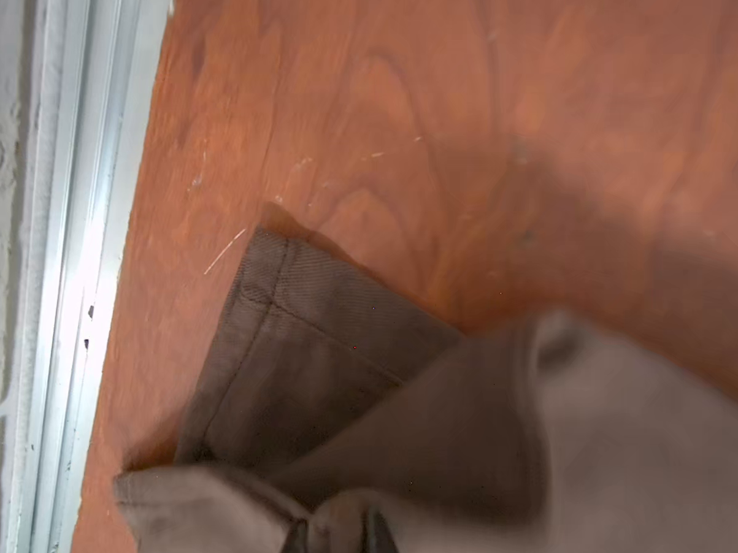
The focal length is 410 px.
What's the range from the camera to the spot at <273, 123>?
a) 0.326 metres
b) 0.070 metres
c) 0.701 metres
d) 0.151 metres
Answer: d) 0.151 metres
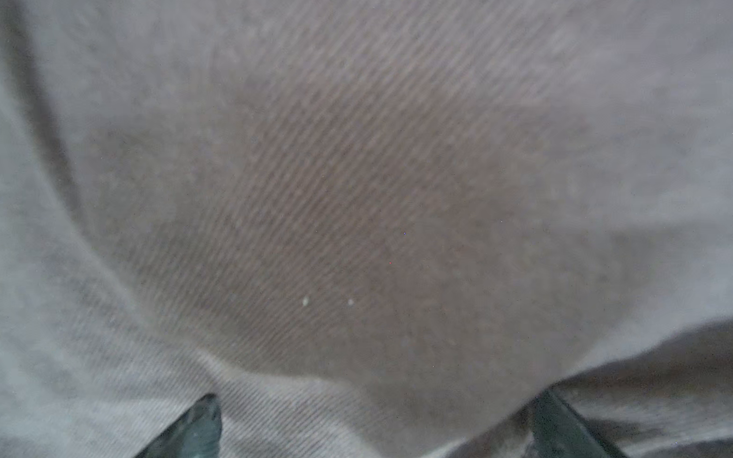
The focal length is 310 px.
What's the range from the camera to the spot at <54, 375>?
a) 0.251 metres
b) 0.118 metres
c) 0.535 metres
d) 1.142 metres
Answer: b) 0.118 metres
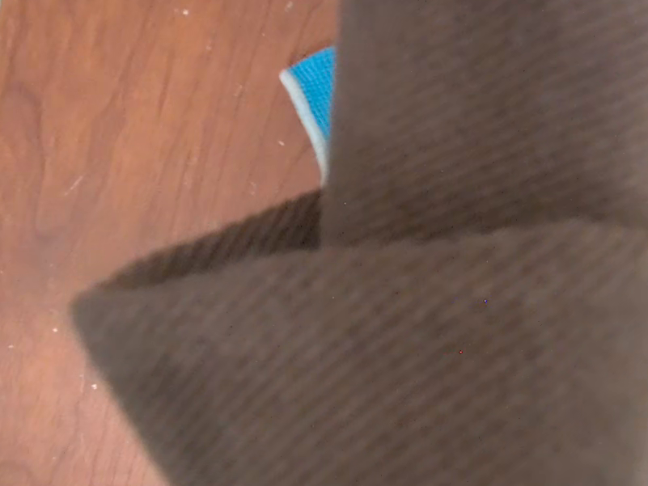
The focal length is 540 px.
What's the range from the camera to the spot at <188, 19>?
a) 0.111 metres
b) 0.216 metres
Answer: b) 0.216 metres
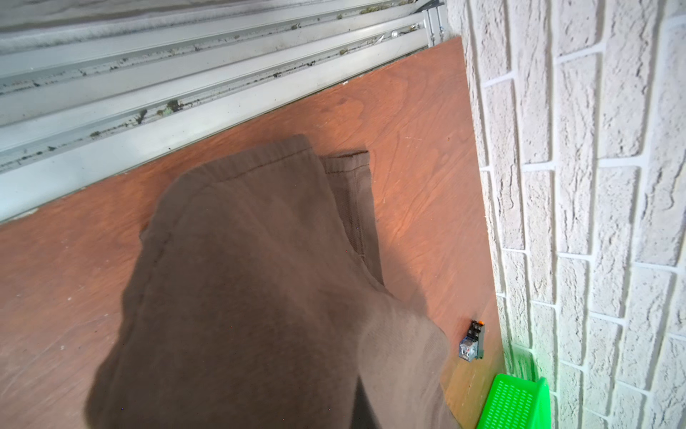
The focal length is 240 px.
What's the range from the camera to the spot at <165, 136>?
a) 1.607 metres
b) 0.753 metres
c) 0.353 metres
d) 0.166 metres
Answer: d) 0.166 metres
